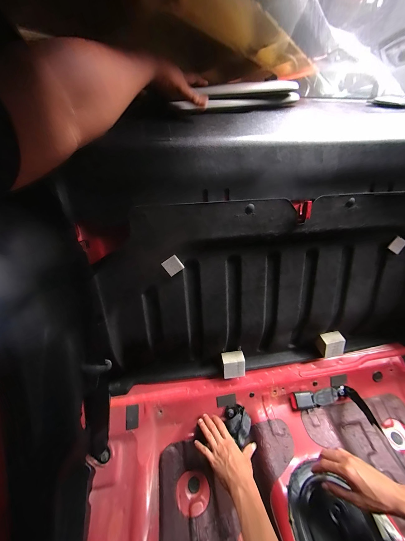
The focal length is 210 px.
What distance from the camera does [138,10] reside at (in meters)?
0.355

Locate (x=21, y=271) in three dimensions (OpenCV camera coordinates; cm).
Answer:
(-37.0, 0.3, 43.2)

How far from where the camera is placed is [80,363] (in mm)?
524

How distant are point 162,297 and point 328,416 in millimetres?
662

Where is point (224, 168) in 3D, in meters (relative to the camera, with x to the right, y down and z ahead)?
(0.047, -0.219, 0.453)

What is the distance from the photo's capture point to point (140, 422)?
633mm

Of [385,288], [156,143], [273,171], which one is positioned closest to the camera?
[156,143]

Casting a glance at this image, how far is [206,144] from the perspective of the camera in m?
0.437

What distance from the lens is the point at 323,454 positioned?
0.513 m

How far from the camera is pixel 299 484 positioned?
54.5 cm

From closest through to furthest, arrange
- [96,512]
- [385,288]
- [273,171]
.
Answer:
[273,171] → [96,512] → [385,288]

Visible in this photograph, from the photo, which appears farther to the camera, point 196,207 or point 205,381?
point 205,381

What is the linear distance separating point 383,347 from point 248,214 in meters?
0.740

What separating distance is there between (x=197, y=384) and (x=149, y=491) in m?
0.285

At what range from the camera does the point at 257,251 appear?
541 mm

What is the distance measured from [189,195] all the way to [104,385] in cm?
55.5

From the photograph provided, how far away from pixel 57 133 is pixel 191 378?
0.671m

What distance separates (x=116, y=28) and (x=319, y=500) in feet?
3.617

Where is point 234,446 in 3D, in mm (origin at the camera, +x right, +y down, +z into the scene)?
(86, 475, 571)

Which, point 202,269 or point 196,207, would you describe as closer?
point 196,207

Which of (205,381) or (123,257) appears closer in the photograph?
(123,257)

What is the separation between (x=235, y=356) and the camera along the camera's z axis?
2.139ft

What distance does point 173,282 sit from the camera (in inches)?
21.10
